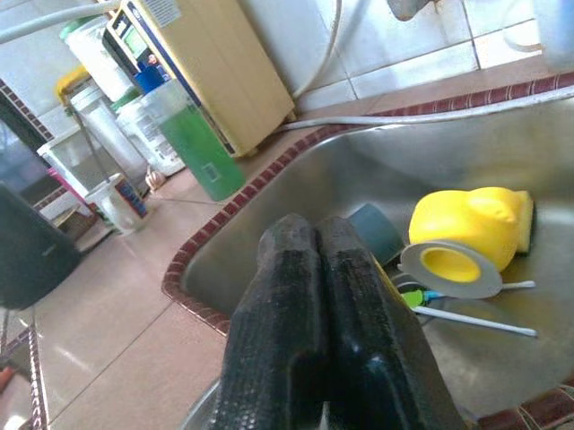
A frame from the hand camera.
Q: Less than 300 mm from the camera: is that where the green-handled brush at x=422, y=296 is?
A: No
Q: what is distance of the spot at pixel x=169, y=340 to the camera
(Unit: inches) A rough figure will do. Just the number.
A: 12
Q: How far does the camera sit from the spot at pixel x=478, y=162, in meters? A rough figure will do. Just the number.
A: 0.40
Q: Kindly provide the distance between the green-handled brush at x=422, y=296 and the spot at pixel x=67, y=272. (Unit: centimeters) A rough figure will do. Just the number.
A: 60
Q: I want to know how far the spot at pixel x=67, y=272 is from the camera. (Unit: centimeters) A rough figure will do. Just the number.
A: 64
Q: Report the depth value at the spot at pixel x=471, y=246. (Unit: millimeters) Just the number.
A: 336
